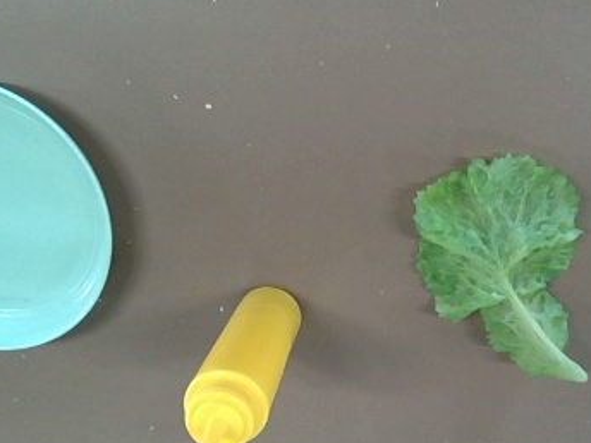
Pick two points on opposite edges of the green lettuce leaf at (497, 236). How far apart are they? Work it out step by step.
Real size: about 14.0 cm
Edge pixels: (494, 159), (503, 354)
Size in pixels = sqrt((503 - 494)^2 + (354 - 159)^2) = 195 px
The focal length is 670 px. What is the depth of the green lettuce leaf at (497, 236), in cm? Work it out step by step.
Distance = focal length * real size / size in pixels = 670 * 14.0 / 195 = 48.1 cm
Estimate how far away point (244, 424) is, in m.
0.36
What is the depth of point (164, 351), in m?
0.52
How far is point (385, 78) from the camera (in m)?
0.43
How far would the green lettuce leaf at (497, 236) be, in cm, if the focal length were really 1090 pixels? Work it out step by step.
Distance = focal length * real size / size in pixels = 1090 * 14.0 / 195 = 78.3 cm
